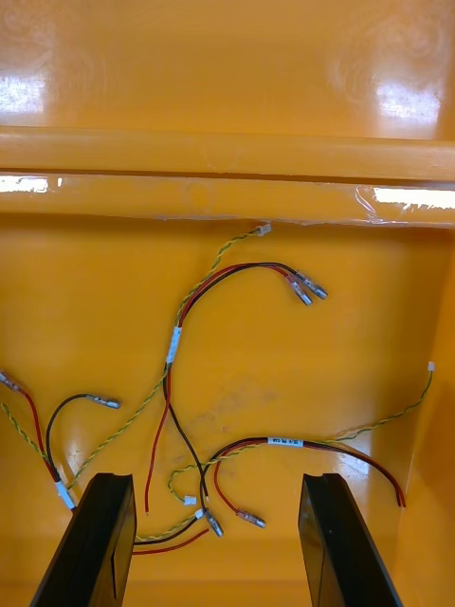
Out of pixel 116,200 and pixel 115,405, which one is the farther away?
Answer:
pixel 115,405
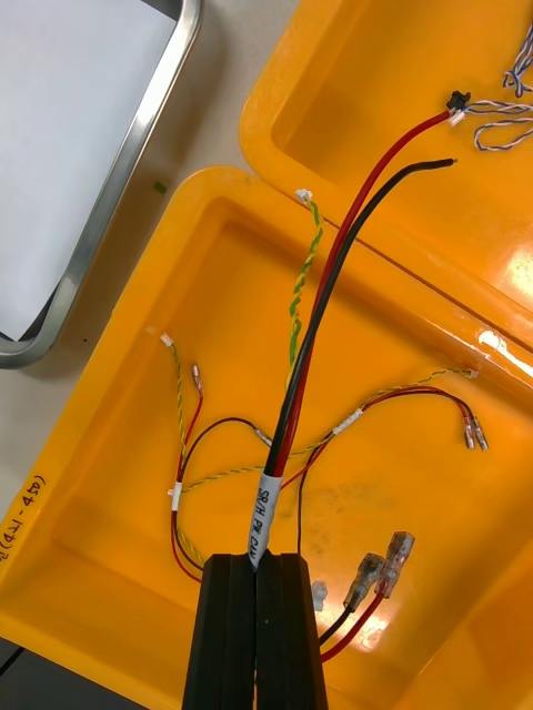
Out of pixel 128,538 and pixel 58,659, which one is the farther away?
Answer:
pixel 128,538
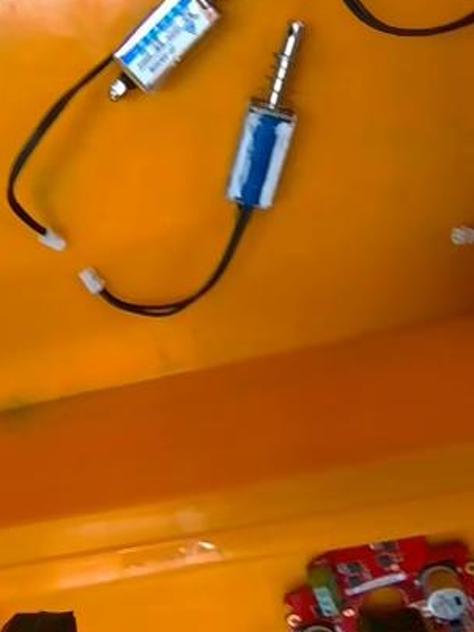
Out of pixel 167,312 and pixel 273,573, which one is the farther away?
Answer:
pixel 273,573
